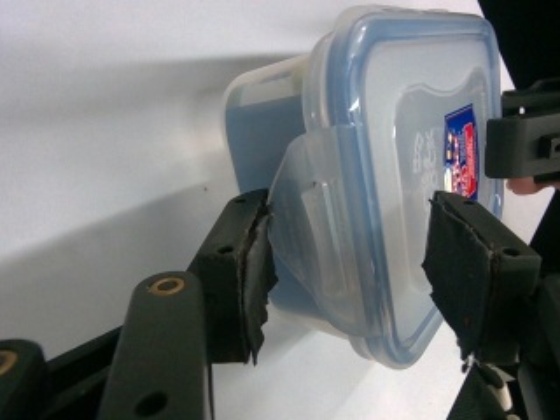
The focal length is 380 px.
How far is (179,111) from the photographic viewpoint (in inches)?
5.24

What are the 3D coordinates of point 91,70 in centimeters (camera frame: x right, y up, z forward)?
(-5.6, 4.1, 11.8)

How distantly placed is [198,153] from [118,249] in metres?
0.042

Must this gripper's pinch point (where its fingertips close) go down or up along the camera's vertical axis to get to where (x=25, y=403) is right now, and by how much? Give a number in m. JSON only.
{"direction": "down", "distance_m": 0.018}

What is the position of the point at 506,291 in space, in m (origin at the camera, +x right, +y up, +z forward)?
(0.042, -0.015, 0.066)

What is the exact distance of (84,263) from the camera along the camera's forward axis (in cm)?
10.3

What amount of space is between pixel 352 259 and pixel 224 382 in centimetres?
6.2

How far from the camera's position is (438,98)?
10.9cm

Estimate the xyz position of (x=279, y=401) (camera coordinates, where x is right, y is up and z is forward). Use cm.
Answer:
(0.0, -6.3, 12.6)

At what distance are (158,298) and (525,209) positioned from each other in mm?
371

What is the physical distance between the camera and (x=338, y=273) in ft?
0.284

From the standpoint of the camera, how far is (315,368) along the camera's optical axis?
13.9cm

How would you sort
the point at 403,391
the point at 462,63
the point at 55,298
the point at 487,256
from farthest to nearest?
1. the point at 403,391
2. the point at 462,63
3. the point at 55,298
4. the point at 487,256

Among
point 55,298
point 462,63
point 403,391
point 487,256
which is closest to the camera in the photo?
point 487,256

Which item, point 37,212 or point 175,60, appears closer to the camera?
point 37,212

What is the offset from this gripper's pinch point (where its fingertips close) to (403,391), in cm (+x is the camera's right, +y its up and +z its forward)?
(3.5, -7.3, 5.2)

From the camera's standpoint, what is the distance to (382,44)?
0.085 m

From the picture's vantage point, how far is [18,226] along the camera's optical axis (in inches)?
3.80

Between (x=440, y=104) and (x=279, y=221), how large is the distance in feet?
0.202

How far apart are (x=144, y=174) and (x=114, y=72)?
0.110ft

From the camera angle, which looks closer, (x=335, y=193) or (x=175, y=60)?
(x=335, y=193)

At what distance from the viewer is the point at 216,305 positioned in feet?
0.248

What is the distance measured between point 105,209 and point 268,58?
3.88 inches

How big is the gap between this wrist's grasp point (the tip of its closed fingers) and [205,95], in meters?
0.074

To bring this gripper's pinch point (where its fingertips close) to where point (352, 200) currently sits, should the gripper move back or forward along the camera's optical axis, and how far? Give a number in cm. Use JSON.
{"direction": "back", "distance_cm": 3.2}

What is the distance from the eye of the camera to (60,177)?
105mm

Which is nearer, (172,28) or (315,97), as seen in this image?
(315,97)
